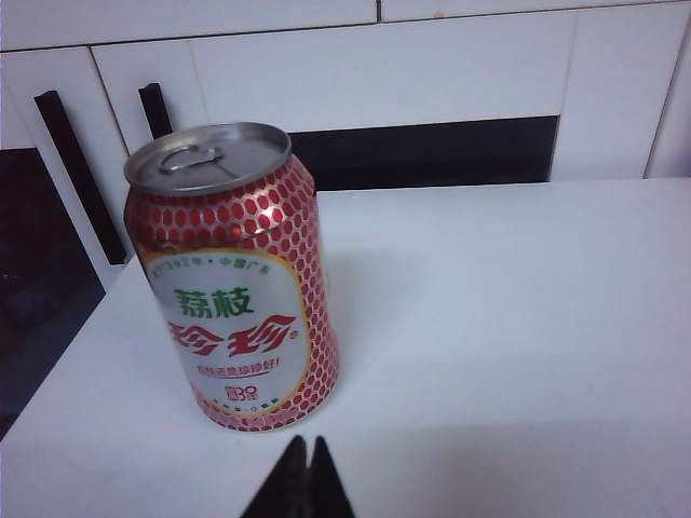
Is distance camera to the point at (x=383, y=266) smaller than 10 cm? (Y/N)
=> N
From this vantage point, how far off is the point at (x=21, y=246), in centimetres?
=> 43.8 cm
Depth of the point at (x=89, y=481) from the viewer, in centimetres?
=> 19.2 cm
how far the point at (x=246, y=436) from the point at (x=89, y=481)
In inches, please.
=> 2.4 in
